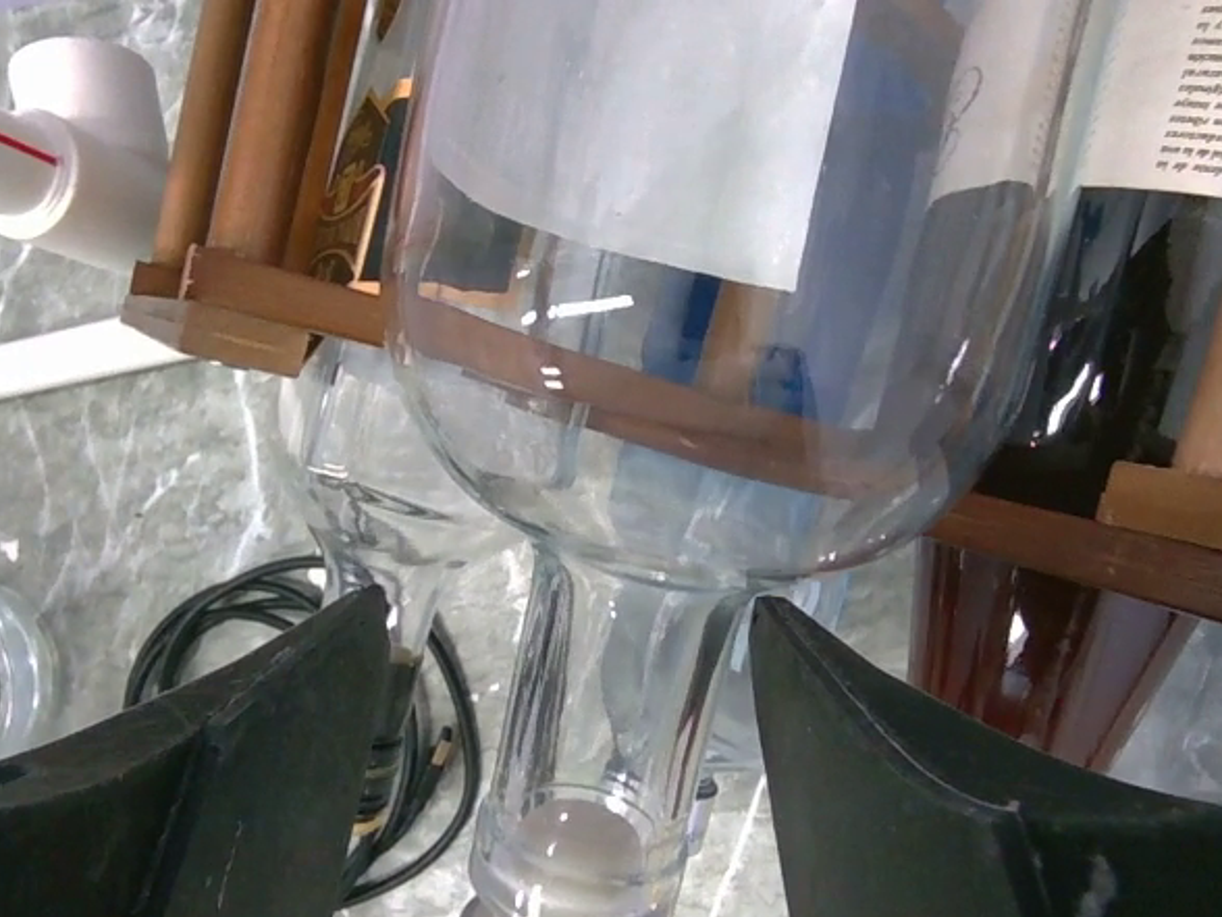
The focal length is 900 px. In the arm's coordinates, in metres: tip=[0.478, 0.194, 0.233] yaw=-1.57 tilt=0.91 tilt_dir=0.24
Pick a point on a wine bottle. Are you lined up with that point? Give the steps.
Wine bottle: pixel (1044, 653)
Going straight down, the gripper lands at: (563, 608)
Gap right in the picture ≈ 0.082 m
Gap up in the picture ≈ -0.015 m
Picture right, in the arm's axes = (cos(yaw), sin(yaw)) = (cos(-1.57), sin(-1.57)) = (0.001, -1.000)
Picture up, in the arm's axes = (-sin(yaw), cos(yaw)) = (1.000, 0.001)
Move = gap right × picture right + gap up × picture up = 0.082 × (0.001, -1.000) + (-0.015) × (1.000, 0.001) = (-0.015, -0.082) m
New position = tip + move = (0.478, 0.194) + (-0.015, -0.082) = (0.463, 0.112) m
Distance to move = √((-0.015)² + (-0.082)²) = 0.083 m
Lined up (within 0.02 m)? 0.083 ≥ 0.02, so no
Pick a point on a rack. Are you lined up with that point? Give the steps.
Rack: pixel (1202, 541)
Going straight down, the gripper lands at: (563, 608)
Gap right in the picture ≈ 0.088 m
Gap up in the picture ≈ 0.012 m
Picture right, in the arm's axes = (cos(yaw), sin(yaw)) = (cos(-1.57), sin(-1.57)) = (0.001, -1.000)
Picture up, in the arm's axes = (-sin(yaw), cos(yaw)) = (1.000, 0.001)
Move = gap right × picture right + gap up × picture up = 0.088 × (0.001, -1.000) + 0.012 × (1.000, 0.001) = (0.012, -0.088) m
New position = tip + move = (0.478, 0.194) + (0.012, -0.088) = (0.490, 0.106) m
Distance to move = √(0.012² + (-0.088)²) = 0.089 m
Lined up (within 0.02 m)? 0.089 ≥ 0.02, so no
